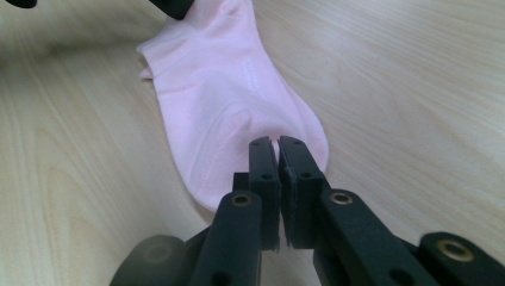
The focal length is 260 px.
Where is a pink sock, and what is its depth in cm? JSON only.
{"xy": [220, 89], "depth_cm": 16.7}
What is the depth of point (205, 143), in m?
0.132
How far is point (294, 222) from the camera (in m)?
0.076
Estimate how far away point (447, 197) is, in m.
0.121
